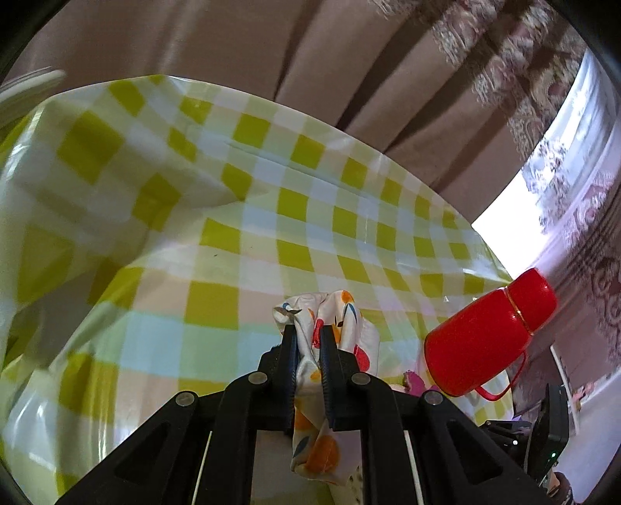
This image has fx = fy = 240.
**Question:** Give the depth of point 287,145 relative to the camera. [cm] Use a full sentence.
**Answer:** The estimated depth of point 287,145 from the camera is 39.4 centimeters.

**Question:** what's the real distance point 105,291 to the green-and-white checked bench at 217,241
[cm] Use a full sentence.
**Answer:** The direct distance between point 105,291 and the green-and-white checked bench at 217,241 works out to 16.0 centimeters.

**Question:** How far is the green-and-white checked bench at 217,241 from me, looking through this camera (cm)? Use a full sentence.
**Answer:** The green-and-white checked bench at 217,241 sits 30.0 centimeters from the camera.

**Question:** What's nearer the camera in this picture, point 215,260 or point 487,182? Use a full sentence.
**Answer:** Weighing point 215,260 against point 487,182 for camera distance, the nearer is point 215,260.

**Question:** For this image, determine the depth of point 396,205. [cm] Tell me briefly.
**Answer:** The camera's distance to point 396,205 comes out to 52.4 centimeters.

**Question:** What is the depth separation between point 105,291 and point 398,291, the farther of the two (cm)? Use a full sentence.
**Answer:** The difference in camera distance, point 398,291 minus point 105,291, is 25.3 centimeters.

